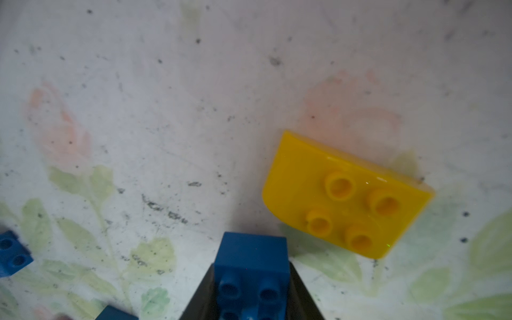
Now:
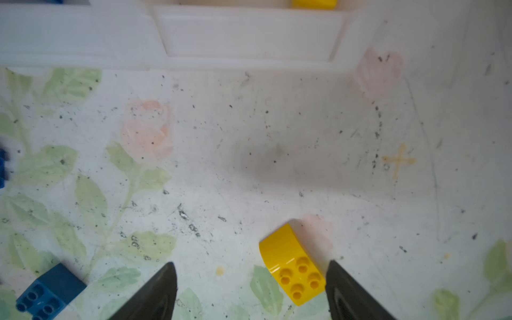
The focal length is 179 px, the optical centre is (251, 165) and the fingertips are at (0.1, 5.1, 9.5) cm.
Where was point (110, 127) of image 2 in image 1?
[34, 154]
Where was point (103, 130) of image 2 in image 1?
[34, 162]
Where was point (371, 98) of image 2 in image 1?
out of view
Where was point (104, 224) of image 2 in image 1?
[105, 256]
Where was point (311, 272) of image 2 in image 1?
[363, 185]
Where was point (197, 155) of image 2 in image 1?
[112, 120]
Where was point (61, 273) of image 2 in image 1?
[113, 313]
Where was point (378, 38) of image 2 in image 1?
out of view
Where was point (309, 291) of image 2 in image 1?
[382, 224]
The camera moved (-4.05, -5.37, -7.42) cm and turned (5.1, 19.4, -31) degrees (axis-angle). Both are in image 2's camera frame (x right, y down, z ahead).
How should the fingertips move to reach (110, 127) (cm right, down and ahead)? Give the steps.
In image 1: (34, 154)
Lens distortion: small
Corrected for the turn = (34, 154) rotated by (-5.1, -19.4, 31) degrees = (-134, -41)
Shift in x = -134 - 110 = -244 px
Pixels from centre = -134 - 251 = -385 px
Depth = (focal length * move right - pixels from centre * move ahead) / shift = (179 * (-4.05) - (-385) * (-7.42)) / (-244) = (-724.95 - 2856.7) / (-244) = -3581.65 / (-244) = 14.7 cm
Right of the camera = (x - centre x) * depth / focal length = (110 - 251) * 14.7 / 179 = -11.6 cm
Down from the camera = (y - centre y) * depth / focal length = (127 - 165) * 14.7 / 179 = -3.1 cm
Offset = (right, down, depth) - fingertips = (-11.6, -3.1, 14.7) - (0.1, 5.1, 9.5) = (-11.7, -8.2, 5.2) cm
Between the fingers? no
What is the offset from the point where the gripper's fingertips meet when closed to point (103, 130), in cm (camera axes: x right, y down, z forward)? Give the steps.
In image 1: (34, 162)
Lens distortion: small
Corrected for the turn = (34, 162) rotated by (-5.1, -19.4, 31) degrees = (-145, -32)
Shift in x = -145 - 103 = -248 px
Pixels from centre = -145 - 251 = -396 px
Depth = (focal length * move right - pixels from centre * move ahead) / shift = (179 * (-4.05) - (-396) * (-7.42)) / (-248) = (-724.95 - 2938.32) / (-248) = -3663.27 / (-248) = 14.8 cm
Right of the camera ~ -12.3 cm
Down from the camera ~ -2.7 cm
Offset = (right, down, depth) - fingertips = (-12.3, -2.7, 14.8) - (0.1, 5.1, 9.5) = (-12.4, -7.8, 5.3) cm
Between the fingers? no
